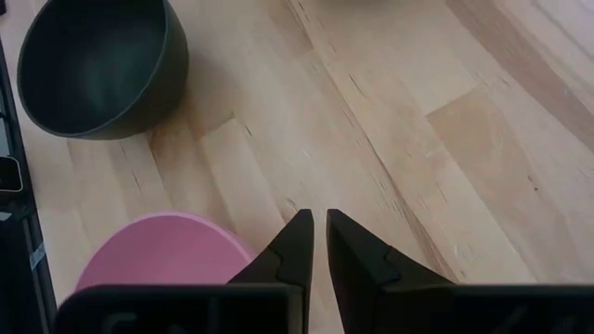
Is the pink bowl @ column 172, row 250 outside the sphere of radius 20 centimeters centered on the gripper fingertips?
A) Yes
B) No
B)
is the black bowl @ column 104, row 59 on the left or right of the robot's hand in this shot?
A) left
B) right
A)
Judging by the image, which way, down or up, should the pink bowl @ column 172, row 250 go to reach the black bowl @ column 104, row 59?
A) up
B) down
A)
